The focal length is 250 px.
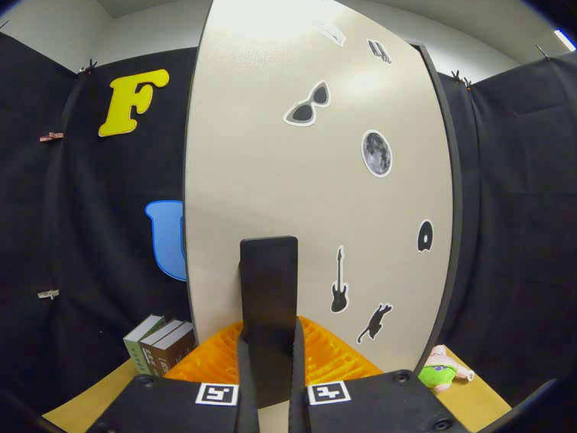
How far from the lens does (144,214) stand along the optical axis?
681 mm

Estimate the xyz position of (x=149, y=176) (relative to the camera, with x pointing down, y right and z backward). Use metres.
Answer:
(-0.141, -0.424, -0.676)

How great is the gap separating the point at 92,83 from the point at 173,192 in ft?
2.327

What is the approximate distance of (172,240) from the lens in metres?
0.670

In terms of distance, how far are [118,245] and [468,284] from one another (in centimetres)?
136.9

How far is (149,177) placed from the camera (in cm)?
67.6

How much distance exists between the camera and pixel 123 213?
676 mm

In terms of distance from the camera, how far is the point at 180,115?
0.670 metres

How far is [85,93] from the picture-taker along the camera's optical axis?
0.634 m

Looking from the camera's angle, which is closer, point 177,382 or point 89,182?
point 177,382

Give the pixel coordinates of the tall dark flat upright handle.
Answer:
(269, 288)

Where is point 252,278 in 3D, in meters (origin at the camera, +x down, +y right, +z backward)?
(0.032, -0.016, -0.110)

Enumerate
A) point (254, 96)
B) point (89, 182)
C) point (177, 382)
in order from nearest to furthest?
point (177, 382) < point (254, 96) < point (89, 182)

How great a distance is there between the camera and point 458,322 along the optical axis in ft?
2.778

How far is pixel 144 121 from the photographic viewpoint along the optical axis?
0.664 m

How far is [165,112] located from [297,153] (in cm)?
73.6

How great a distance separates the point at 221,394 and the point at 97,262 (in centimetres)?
87.4
